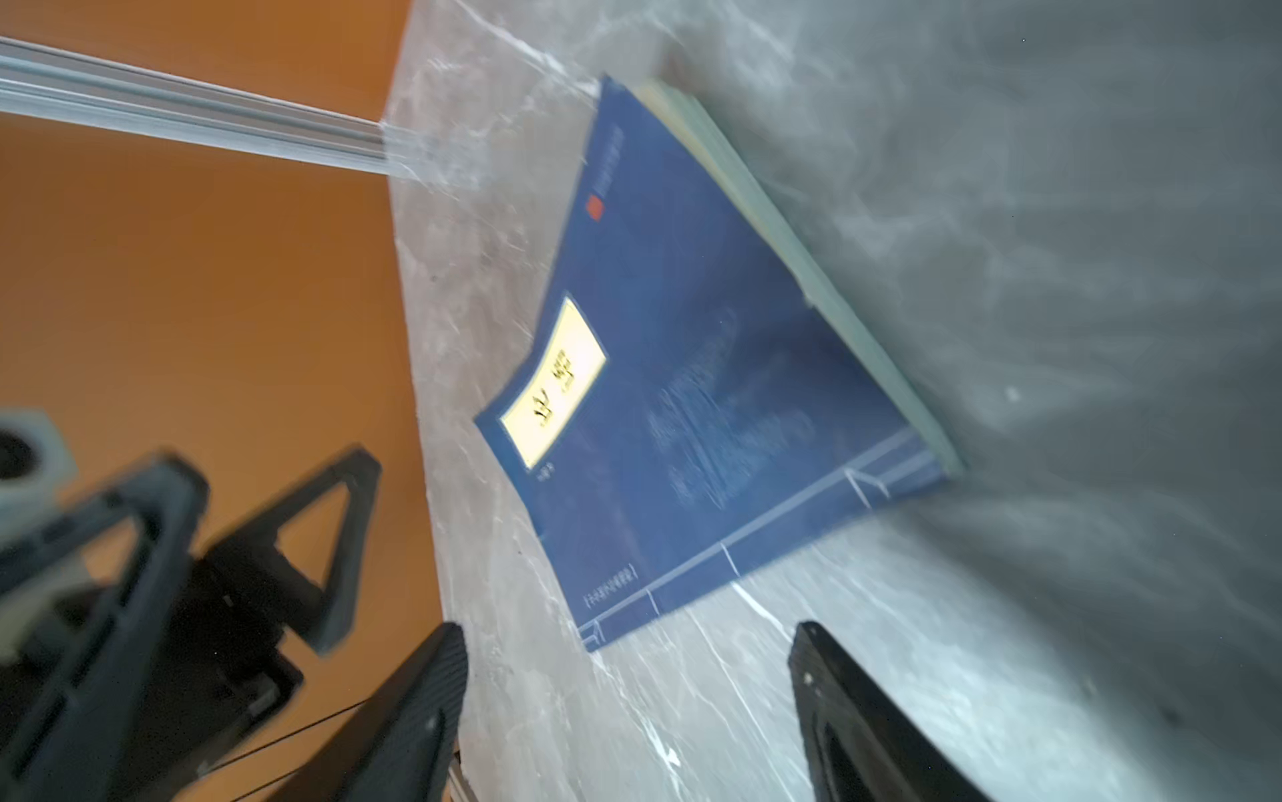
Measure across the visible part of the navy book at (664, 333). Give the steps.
True span: about 13.2 cm
Edges: (584, 166), (773, 558)
Span in the image = sqrt((773 - 584)^2 + (558 - 166)^2) = 435 px
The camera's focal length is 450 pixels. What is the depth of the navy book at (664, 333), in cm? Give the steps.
Distance from the camera = focal length * true span / span in the image = 450 * 13.2 / 435 = 13.7 cm
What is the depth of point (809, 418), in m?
0.112
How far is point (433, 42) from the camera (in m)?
0.359
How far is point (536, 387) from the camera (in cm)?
22.0
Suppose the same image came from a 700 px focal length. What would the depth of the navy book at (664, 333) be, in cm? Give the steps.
Distance from the camera = focal length * true span / span in the image = 700 * 13.2 / 435 = 21.2 cm
